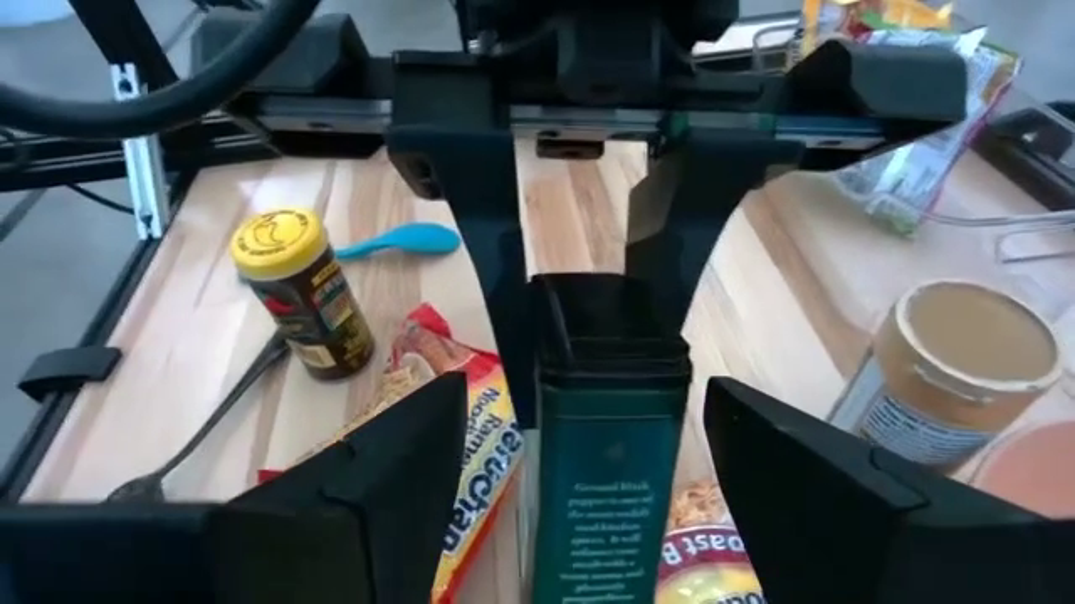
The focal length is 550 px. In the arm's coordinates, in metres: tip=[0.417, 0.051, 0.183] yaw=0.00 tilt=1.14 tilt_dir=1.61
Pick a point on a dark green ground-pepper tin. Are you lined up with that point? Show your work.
Dark green ground-pepper tin: pixel (607, 489)
Spot straight below the gripper: (590, 396)
Gap right in the picture ~ 0.003 m
Gap up in the picture ~ -0.012 m
Picture right, in the arm's axes = (cos(yaw), sin(yaw)) = (cos(0.00), sin(0.00)) = (1.000, 0.000)
Picture up, in the arm's axes = (-sin(yaw), cos(yaw)) = (0.000, 1.000)
Move = gap right * picture right + gap up * picture up = 0.003 * (1.000, 0.000) + (-0.012) * (0.000, 1.000) = (0.003, -0.012) m
Target = tip + move = (0.417, 0.051) + (0.003, -0.012) = (0.420, 0.039) m
Length of the move = sqrt(0.003**2 + (-0.012)**2) = 0.012 m
Lined up (within 0.02 m)? 0.012 < 0.02, so yes
